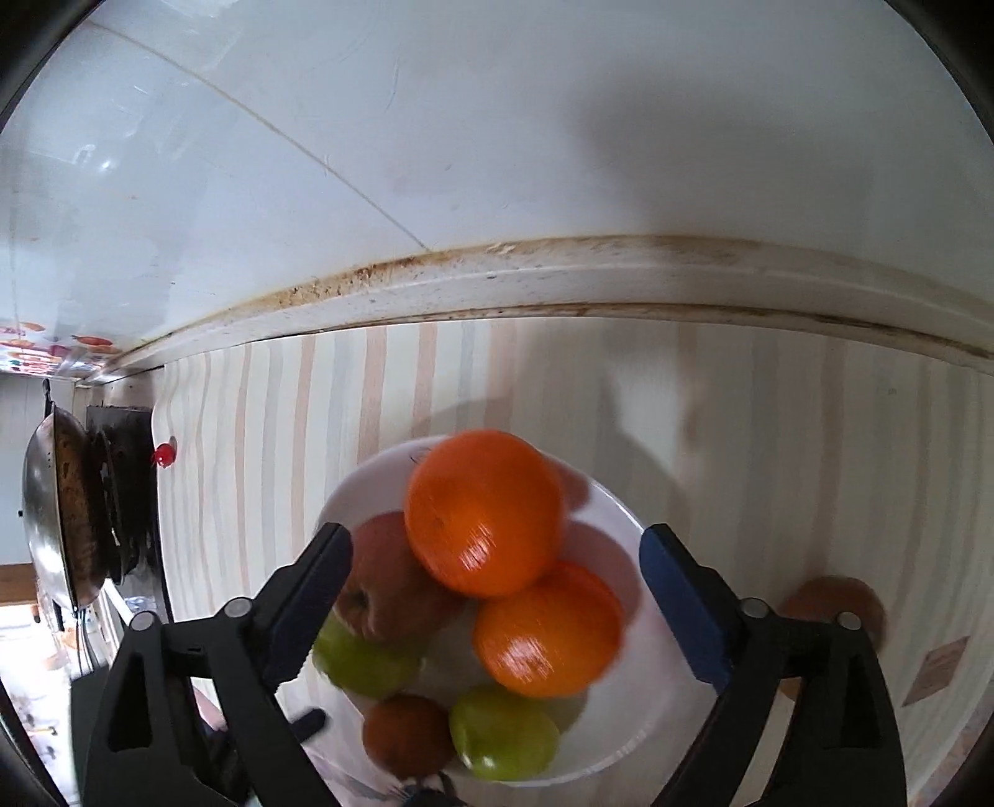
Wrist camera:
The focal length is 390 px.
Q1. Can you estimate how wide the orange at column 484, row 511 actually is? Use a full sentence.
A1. The span of the orange at column 484, row 511 from edge to edge is 5.7cm.

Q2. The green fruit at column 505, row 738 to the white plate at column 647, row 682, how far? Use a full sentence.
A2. The straight-line distance between the green fruit at column 505, row 738 and the white plate at column 647, row 682 is 7.0cm.

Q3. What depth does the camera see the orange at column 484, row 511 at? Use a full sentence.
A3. The camera sees the orange at column 484, row 511 at a depth of 11.8cm.

